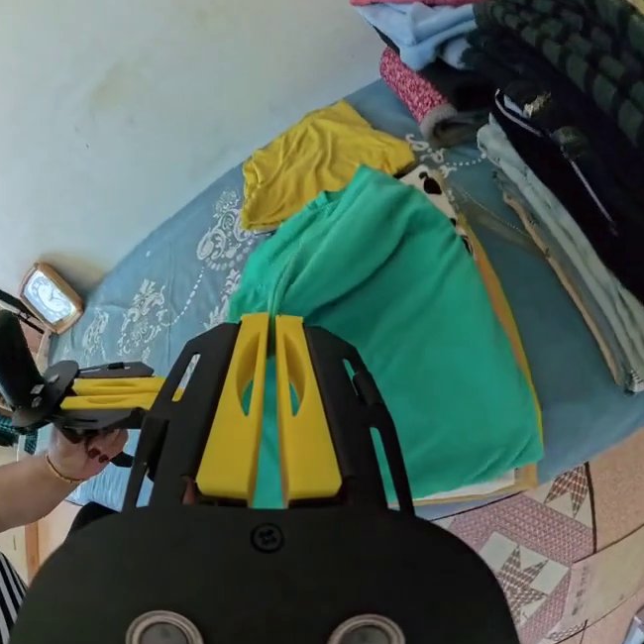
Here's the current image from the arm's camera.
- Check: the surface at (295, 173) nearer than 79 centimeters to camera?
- yep
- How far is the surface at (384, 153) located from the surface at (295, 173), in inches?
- Somewhere around 7.8 inches.
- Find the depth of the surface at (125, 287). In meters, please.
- Maybe 0.934 meters.
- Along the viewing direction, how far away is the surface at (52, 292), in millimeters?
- 1013 millimeters, roughly.
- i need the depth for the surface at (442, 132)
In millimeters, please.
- Maybe 486 millimeters.
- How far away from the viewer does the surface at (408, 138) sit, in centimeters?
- Around 57.7 centimeters.
